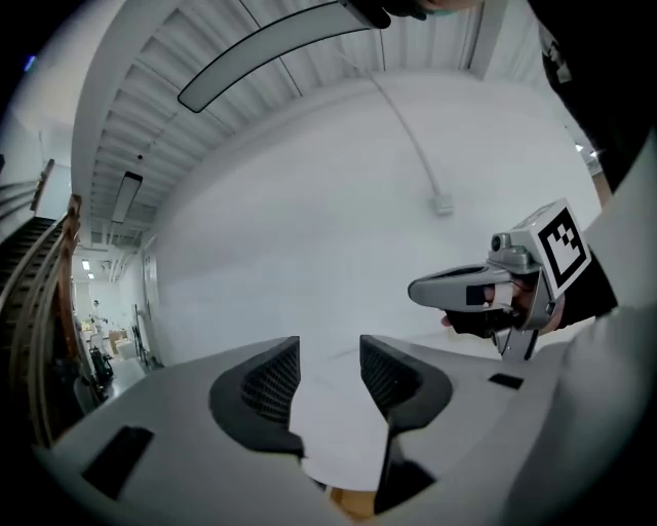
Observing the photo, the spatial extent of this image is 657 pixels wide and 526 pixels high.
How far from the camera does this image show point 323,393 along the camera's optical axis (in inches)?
27.98

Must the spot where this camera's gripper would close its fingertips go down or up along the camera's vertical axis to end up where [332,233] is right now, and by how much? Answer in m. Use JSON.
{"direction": "up", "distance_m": 0.197}

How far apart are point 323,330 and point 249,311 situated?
19.60 inches

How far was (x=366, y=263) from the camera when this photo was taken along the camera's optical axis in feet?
2.316

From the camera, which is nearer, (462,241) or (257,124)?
(462,241)

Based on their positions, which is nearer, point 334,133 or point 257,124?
point 334,133

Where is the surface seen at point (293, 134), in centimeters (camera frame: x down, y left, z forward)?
(-87.8, 23.2, 86.6)

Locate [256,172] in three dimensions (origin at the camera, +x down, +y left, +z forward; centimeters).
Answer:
(-63.5, 49.7, 94.0)

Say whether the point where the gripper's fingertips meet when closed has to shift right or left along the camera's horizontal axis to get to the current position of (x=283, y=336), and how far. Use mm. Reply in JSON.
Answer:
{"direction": "left", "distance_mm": 256}

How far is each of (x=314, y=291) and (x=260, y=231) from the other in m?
0.497

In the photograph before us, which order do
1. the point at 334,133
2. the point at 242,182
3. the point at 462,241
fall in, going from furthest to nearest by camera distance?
1. the point at 242,182
2. the point at 334,133
3. the point at 462,241

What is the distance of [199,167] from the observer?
1220 millimetres

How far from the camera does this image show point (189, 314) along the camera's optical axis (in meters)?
1.154

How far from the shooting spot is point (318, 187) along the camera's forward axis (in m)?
0.792

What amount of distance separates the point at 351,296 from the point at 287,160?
2.941ft

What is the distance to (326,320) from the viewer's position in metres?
0.753

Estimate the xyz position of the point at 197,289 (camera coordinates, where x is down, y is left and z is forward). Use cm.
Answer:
(23.0, 111.9, 110.1)

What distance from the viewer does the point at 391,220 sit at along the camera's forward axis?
0.677m

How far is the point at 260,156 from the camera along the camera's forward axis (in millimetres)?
940

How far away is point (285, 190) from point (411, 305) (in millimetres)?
909

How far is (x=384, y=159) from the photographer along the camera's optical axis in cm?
68.9

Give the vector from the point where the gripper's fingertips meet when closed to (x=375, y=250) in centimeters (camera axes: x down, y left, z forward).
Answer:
(-11.1, -21.4, 58.7)

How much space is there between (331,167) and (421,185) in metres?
0.479

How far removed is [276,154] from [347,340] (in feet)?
3.984

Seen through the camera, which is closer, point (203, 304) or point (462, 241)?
point (462, 241)

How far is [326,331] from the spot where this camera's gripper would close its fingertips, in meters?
0.706

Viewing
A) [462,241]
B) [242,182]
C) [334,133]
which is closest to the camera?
[462,241]
